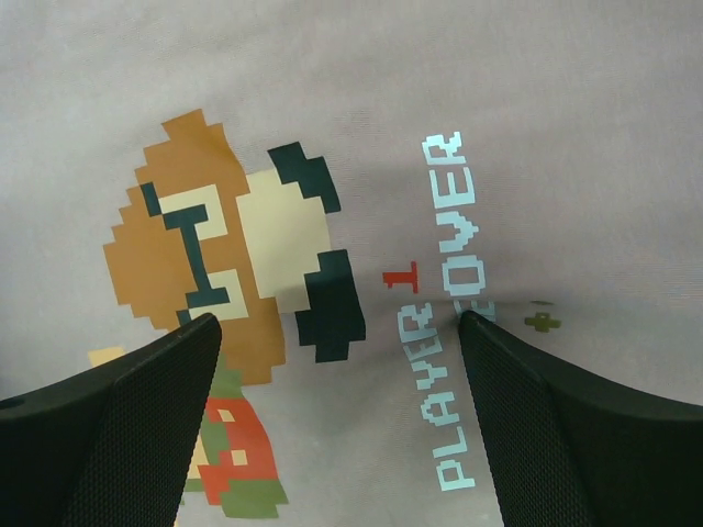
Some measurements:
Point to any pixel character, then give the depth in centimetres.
(220,253), 16.9 centimetres

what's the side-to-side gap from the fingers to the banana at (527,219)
I can't spot any banana.

